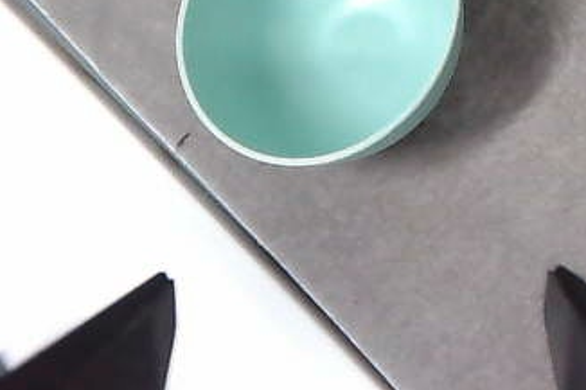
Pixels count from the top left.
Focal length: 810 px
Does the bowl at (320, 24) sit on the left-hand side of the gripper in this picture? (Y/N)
Y
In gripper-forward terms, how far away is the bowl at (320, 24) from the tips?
0.249 m
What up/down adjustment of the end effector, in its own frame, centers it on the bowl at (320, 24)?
down: 0.027 m
